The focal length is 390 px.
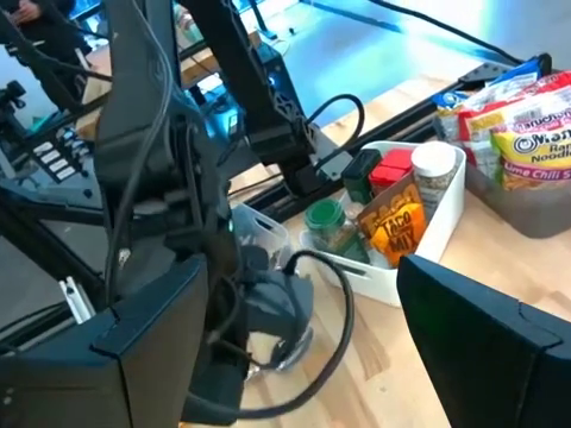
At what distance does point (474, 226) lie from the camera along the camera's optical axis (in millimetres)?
476

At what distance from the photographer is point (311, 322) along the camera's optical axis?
1.524ft

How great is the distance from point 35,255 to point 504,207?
58.8cm

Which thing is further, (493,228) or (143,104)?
(493,228)

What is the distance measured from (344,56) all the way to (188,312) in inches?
127.26

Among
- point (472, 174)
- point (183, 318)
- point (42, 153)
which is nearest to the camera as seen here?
point (183, 318)

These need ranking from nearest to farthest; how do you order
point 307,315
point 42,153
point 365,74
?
point 307,315 → point 42,153 → point 365,74

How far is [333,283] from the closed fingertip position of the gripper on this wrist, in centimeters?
38.6

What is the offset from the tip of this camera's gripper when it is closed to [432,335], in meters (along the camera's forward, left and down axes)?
(-0.020, -0.027, 0.010)

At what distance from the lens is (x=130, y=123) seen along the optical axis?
250mm

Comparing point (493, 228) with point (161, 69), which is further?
point (493, 228)

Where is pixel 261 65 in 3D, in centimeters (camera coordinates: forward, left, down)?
(47.7, 3.0, -18.3)

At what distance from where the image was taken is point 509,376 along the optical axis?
0.066 m

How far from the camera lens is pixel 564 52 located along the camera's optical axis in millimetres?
2028

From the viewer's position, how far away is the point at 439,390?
8.8cm

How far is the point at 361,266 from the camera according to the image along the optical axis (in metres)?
0.403

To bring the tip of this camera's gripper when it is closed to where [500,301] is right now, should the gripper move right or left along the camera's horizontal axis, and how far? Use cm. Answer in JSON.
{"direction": "right", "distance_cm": 3.5}

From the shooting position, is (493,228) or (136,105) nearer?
(136,105)

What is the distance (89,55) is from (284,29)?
2535 millimetres

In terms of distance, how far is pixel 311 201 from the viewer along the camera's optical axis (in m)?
0.608

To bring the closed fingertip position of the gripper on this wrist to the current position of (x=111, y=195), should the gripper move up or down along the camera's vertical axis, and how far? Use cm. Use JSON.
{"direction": "up", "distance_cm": 3.0}

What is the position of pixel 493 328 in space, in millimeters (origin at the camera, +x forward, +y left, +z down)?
(69, -37, 20)

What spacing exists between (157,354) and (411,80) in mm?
816

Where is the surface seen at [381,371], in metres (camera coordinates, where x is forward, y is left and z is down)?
(0.395, -0.097, 0.159)

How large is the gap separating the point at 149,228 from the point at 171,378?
184 millimetres

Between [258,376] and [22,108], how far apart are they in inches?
65.08

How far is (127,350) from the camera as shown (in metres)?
0.060
